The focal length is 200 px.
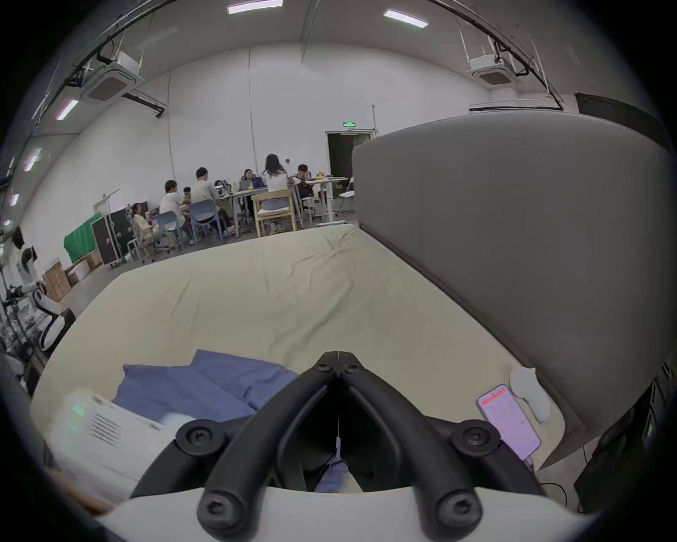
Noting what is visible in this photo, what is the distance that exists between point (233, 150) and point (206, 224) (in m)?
3.364

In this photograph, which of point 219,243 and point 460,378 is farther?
point 219,243

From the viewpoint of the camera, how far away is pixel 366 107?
4.884 meters

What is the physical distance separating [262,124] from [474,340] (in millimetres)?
6347

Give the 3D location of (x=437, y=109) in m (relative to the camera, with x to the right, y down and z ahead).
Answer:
(3.740, -6.094, 5.317)

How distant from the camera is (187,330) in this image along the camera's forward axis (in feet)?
1.613

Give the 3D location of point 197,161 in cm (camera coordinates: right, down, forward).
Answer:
(-403.4, -314.9, 425.0)

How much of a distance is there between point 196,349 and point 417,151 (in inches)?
33.87

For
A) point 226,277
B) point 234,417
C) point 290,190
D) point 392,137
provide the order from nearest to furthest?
point 234,417
point 392,137
point 226,277
point 290,190

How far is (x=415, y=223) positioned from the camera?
0.652 meters

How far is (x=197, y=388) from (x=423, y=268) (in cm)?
74.8

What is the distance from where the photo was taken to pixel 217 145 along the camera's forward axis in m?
4.273

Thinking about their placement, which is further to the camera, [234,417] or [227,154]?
[227,154]

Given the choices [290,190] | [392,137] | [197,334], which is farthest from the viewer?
[290,190]

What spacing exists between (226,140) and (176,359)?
20.143 feet

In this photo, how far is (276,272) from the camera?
782mm

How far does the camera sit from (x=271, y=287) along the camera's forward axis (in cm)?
68.9

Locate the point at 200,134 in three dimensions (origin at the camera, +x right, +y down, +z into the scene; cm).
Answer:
(-389.9, -387.1, 393.0)

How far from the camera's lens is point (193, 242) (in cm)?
332.6

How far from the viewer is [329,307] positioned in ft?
1.855

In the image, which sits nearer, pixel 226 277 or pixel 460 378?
pixel 460 378

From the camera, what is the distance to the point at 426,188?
21.42 inches

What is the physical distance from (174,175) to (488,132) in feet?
22.764
